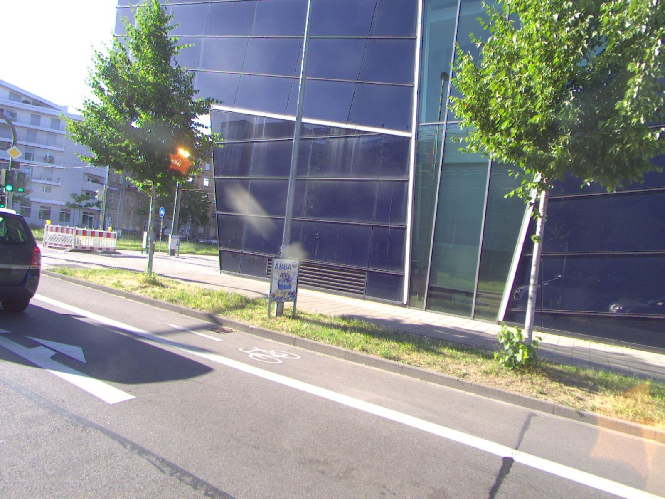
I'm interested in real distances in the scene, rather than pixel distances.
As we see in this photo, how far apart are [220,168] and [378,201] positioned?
7.19 metres

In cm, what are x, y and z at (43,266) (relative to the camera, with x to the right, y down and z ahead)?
(-445, 25, 639)

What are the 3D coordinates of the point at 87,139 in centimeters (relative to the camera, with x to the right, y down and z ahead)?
(-628, -270, 1073)

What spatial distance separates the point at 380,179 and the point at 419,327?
5.10 meters

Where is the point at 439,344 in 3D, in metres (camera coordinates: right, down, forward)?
(2.03, 1.74, 7.72)

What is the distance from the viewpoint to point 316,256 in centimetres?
1373

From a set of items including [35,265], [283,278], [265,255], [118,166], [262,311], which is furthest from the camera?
[265,255]

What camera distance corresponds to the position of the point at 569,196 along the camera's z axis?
386 inches

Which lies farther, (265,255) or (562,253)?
(265,255)

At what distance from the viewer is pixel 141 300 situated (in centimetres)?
940

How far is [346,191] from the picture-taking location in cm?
1320

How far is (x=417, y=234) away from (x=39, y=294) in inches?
350

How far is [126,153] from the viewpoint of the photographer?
36.7ft

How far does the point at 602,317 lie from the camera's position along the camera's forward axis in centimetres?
928

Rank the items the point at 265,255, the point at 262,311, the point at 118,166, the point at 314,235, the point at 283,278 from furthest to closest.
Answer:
the point at 265,255
the point at 314,235
the point at 118,166
the point at 262,311
the point at 283,278

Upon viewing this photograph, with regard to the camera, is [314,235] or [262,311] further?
[314,235]

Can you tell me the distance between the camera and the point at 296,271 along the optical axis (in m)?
8.93

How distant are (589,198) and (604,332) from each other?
9.95 ft

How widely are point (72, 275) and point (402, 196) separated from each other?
9.67m

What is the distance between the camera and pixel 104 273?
41.6ft

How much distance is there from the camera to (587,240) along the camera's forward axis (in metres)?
9.56

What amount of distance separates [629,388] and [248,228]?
41.0 feet

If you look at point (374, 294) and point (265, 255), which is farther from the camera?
point (265, 255)
